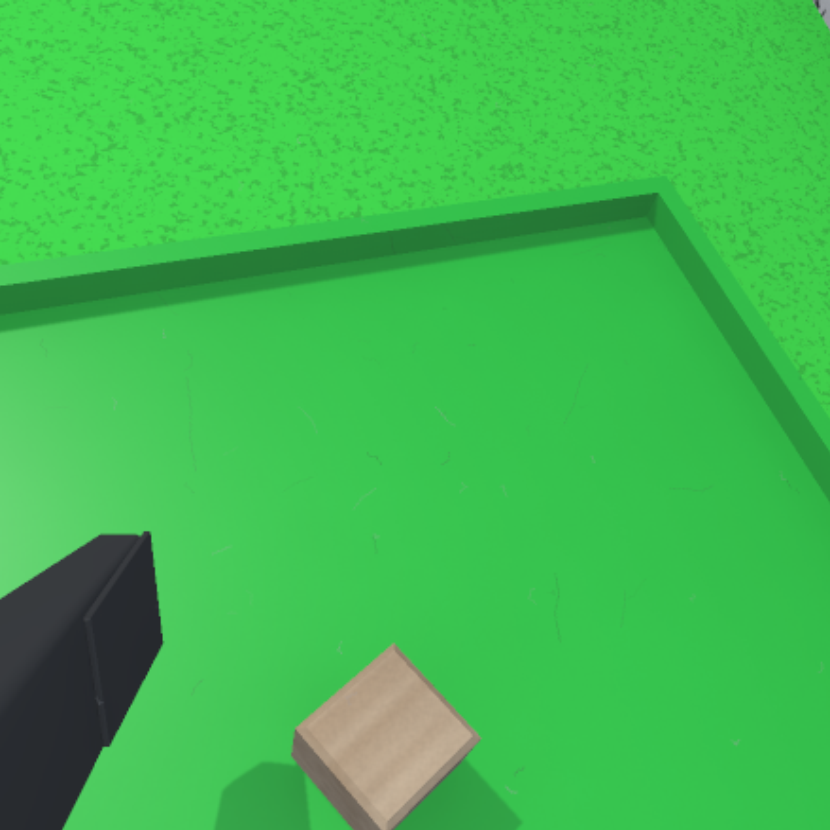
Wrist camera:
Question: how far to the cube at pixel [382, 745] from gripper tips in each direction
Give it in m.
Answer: I'd say 0.018 m to the left, 0.025 m down and 0.000 m back.

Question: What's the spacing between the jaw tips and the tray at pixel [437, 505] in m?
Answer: Around 0.057 m, I'd say.

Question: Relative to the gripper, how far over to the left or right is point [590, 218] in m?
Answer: 0.029 m to the right, more or less.

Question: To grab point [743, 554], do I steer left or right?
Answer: Right, that's it.

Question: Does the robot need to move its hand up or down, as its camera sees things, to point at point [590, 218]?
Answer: Up, in the camera frame.

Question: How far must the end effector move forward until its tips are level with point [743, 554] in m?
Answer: It's 0.057 m.

